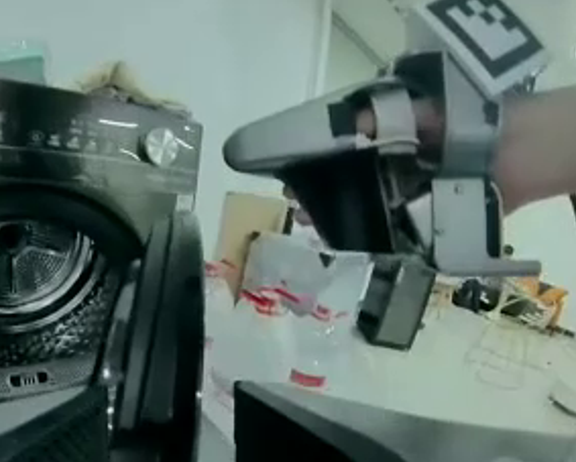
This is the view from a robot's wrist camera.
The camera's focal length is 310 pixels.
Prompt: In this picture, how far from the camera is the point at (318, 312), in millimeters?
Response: 1299 mm

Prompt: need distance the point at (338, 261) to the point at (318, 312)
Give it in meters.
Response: 0.341 m

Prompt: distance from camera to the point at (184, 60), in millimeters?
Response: 1250 mm

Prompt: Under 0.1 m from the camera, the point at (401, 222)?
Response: no

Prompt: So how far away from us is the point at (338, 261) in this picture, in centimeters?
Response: 156.2 cm

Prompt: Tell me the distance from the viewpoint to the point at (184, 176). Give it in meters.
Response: 0.521 m

